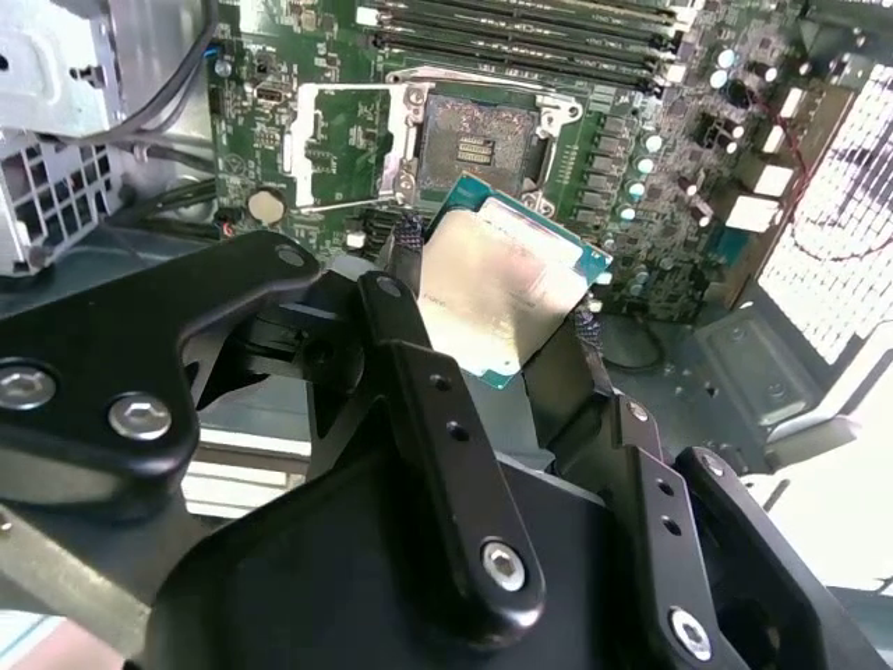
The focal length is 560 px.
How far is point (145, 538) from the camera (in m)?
0.060
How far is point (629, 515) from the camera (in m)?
0.085
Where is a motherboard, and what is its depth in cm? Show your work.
Pixel: (611, 115)
Edge pixels: (218, 161), (775, 161)
Size in pixels = 775 - 218 = 557 px
Real size ≈ 29.6 cm
Depth = focal length * real size / size in pixels = 560 * 29.6 / 557 = 29.8 cm
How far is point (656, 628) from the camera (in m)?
0.065
